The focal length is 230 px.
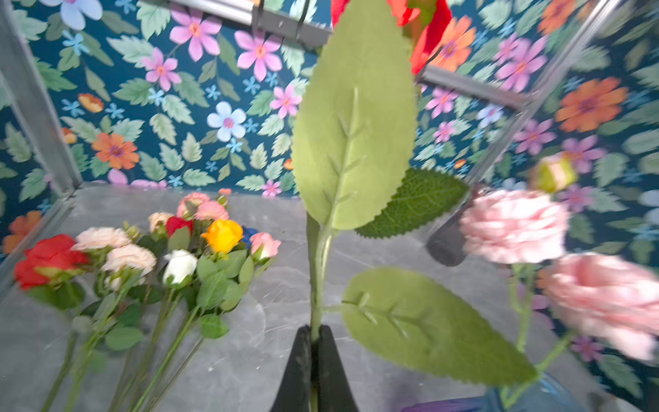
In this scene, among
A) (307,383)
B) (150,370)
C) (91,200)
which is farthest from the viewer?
(91,200)

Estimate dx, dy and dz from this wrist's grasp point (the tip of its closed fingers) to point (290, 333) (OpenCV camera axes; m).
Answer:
(-0.046, 0.160, 0.321)

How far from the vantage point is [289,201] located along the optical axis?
27.04 inches

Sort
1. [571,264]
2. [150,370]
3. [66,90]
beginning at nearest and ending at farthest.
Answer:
1. [571,264]
2. [150,370]
3. [66,90]

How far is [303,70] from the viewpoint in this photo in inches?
20.71

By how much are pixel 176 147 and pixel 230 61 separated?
23.7 cm

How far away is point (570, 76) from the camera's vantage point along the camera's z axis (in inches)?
24.41

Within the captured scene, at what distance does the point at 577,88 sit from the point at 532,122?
4.26 inches

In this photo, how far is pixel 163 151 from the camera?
56.8 cm

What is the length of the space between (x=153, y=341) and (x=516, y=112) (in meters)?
1.058

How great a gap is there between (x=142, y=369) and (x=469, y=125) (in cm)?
94.9

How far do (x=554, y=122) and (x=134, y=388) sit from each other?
1.080 meters

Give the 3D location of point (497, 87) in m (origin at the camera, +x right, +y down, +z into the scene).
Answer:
(0.505, -0.316, 0.638)

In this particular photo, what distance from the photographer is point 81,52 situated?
0.425 metres

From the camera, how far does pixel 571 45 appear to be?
1.981 feet

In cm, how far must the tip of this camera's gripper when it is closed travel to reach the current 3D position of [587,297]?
23.2

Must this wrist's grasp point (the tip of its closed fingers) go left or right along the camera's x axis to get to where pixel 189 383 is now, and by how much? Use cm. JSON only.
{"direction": "left", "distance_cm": 18.2}

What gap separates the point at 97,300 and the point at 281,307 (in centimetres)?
30.1

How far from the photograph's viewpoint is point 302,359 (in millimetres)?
73

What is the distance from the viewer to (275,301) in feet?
1.478

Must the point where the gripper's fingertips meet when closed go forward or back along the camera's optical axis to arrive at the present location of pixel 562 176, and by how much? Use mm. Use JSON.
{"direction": "forward", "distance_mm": 102}

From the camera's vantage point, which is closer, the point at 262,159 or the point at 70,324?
the point at 70,324

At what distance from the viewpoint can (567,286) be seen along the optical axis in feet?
0.625

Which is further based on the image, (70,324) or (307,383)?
(70,324)

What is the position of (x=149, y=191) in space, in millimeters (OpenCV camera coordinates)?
(-425, -42, 584)

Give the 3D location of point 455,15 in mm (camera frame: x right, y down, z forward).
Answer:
(316, -409, 520)

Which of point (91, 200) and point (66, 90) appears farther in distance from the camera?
point (91, 200)
